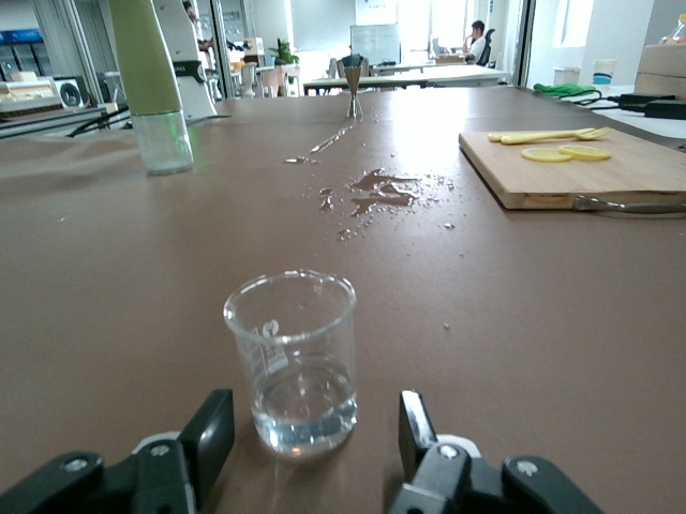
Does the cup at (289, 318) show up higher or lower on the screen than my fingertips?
higher
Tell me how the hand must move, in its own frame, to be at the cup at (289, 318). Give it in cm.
left: 1.6 cm, up: 2.6 cm and forward: 4.4 cm
